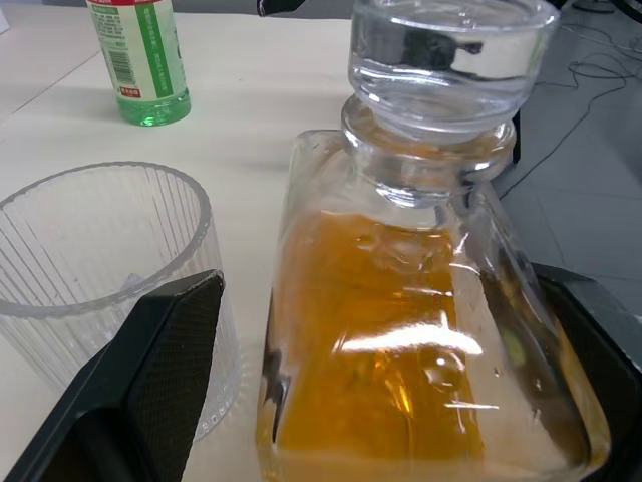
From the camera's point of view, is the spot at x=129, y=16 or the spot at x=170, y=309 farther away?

The spot at x=129, y=16 is deeper.

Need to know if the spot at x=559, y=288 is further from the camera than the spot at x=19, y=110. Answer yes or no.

No

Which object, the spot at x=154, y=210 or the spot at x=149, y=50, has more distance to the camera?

That's the spot at x=149, y=50.

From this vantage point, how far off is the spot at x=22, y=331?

It's 98mm away.

